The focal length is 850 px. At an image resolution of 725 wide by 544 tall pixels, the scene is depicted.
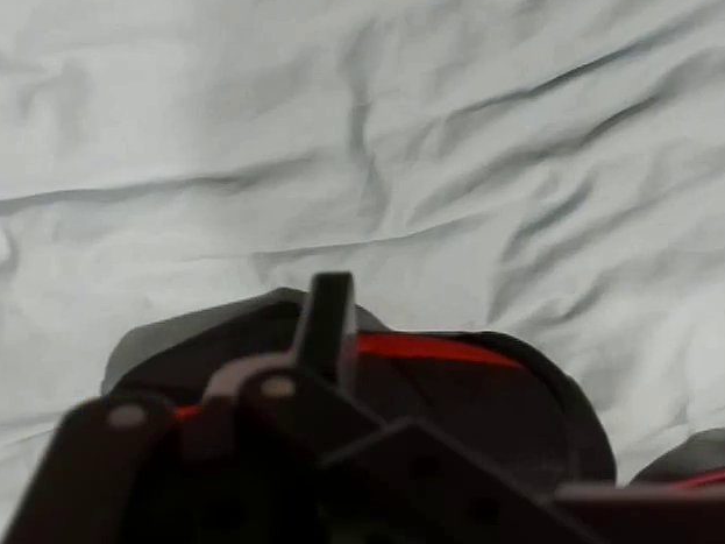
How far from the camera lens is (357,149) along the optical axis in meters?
0.454

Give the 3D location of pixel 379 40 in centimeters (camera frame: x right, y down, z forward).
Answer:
(0.9, -11.8, 42.9)

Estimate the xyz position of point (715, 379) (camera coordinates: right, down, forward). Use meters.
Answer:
(0.212, 0.065, 0.503)

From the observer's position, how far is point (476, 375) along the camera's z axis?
0.494 m

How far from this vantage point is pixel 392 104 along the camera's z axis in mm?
443

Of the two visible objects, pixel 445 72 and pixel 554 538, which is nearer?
pixel 554 538

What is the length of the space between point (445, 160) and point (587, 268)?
10.5 cm

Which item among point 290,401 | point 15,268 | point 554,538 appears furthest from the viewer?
point 15,268

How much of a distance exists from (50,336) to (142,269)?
0.237ft

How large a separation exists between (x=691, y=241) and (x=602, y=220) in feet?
0.175

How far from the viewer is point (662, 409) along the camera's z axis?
514 mm

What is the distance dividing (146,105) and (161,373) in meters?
0.141

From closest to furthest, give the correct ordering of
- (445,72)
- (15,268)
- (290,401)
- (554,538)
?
(554,538)
(290,401)
(445,72)
(15,268)

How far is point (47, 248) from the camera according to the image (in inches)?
19.11

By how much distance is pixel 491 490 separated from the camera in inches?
3.52

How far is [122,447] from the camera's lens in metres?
0.105

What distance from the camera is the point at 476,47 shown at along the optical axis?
0.427 m

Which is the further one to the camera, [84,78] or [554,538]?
[84,78]

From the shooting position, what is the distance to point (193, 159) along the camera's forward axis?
46.1 centimetres

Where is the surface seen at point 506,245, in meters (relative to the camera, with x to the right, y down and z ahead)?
(0.081, -0.015, 0.475)

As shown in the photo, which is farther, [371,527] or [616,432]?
[616,432]

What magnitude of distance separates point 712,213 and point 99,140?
1.097 feet

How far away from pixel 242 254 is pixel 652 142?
23.2cm
